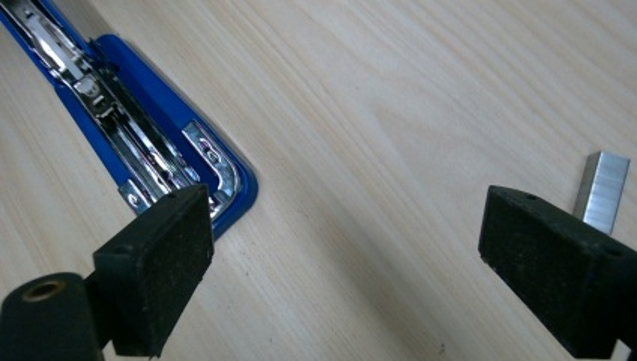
> Looking at this photo, what's the depth of point x=23, y=235 in m?
approximately 0.183 meters
> What's the camera's distance to point x=20, y=17 in m?
approximately 0.167 meters
> Give the 3D distance separating point x=576, y=87 and point x=23, y=235. In m, please.
approximately 0.305 meters
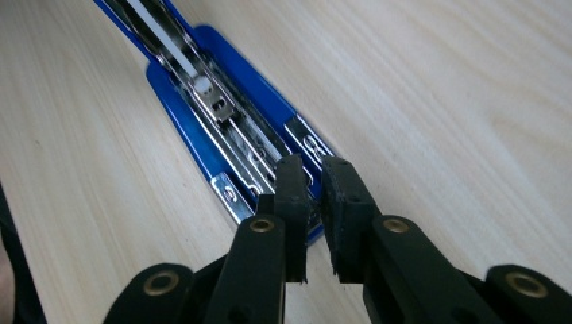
> Looking at this photo, what's the depth of point x=184, y=104 in m?
approximately 0.152 meters
> What's the camera's distance to point x=476, y=124 in m?
approximately 0.140 meters
> Give the 3D distance separating point x=184, y=104 and point x=476, y=124. In m, please.
approximately 0.146 meters
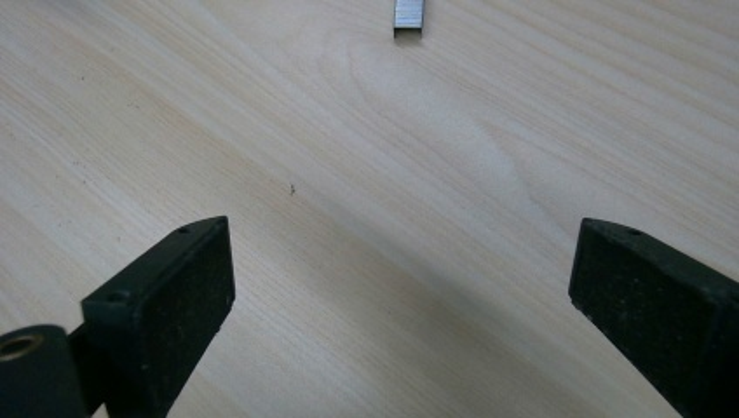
> Looking at this photo, what's the depth of point x=349, y=223 in m?
approximately 0.156 meters
> What's the camera's distance to point x=72, y=251 in m?
approximately 0.166 meters
> Give the 3D distance separating point x=638, y=159 and point x=72, y=251. In m, please.
approximately 0.241 meters
